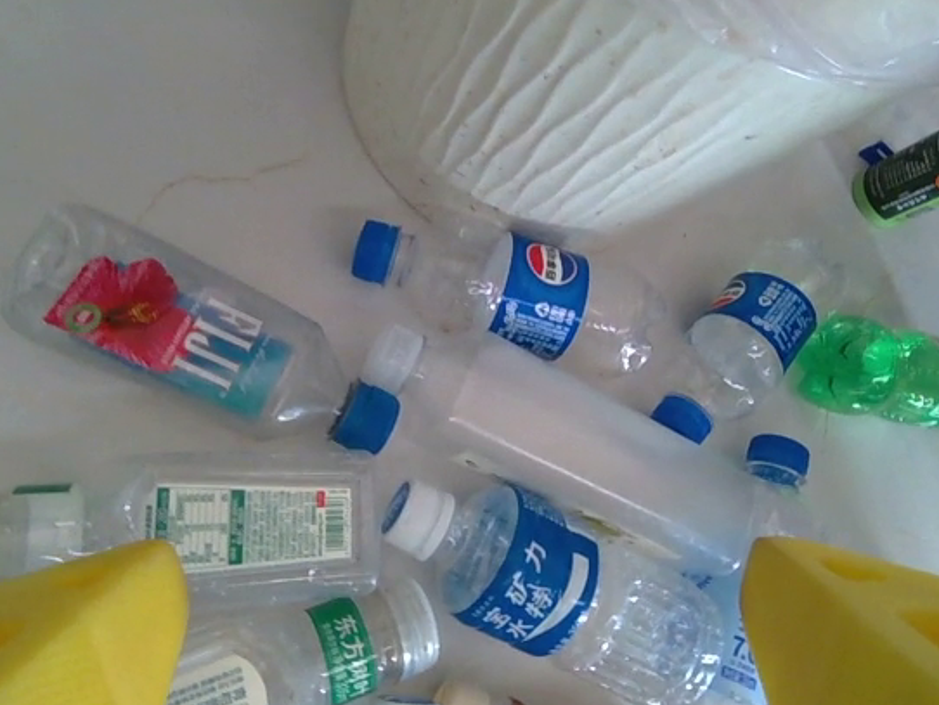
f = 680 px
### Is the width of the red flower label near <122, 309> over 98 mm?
No

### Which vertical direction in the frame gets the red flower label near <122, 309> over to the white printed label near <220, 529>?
Down

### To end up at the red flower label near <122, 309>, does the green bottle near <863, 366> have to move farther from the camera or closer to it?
Closer

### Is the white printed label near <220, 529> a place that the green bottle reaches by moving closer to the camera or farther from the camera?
Closer

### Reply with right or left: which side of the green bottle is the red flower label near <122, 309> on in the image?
Left

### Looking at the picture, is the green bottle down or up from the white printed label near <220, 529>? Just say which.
Up

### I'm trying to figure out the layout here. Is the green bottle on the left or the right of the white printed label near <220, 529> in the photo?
Right

